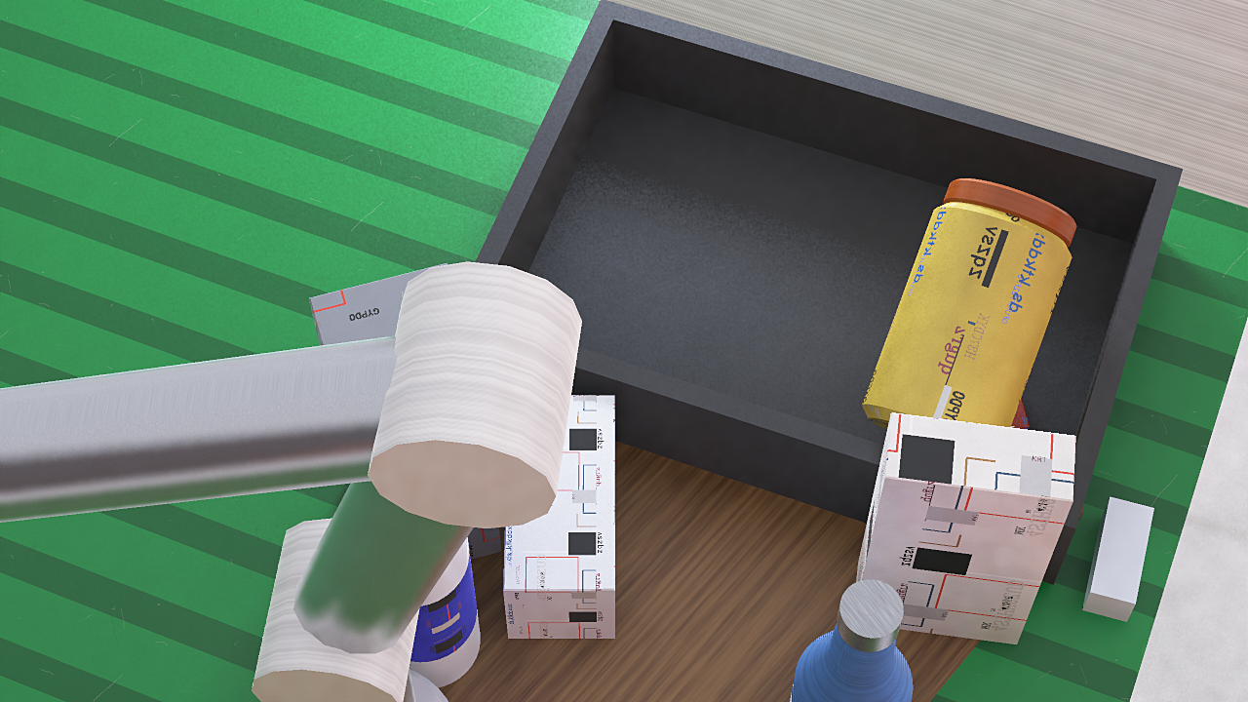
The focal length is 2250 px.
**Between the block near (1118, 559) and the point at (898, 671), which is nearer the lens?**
The point at (898, 671), I think.

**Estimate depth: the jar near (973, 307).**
1.26 m.

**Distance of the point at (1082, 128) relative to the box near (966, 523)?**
Roughly 0.62 m.

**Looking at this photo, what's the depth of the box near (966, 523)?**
It's roughly 1.18 m from the lens.

